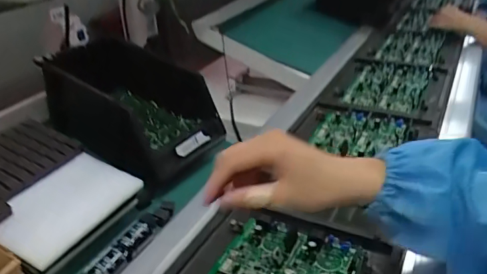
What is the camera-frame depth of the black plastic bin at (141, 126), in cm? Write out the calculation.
Edges: (35, 60), (195, 166)
Physical size across the line of sight ≈ 29.4 cm
Apparent size = √((195 − 35)² + (166 − 60)²) = 192 px
Focal length ≈ 440 px
Distance from the camera = focal length × physical size / apparent size = 440 × 29.4 / 192 = 67.4 cm
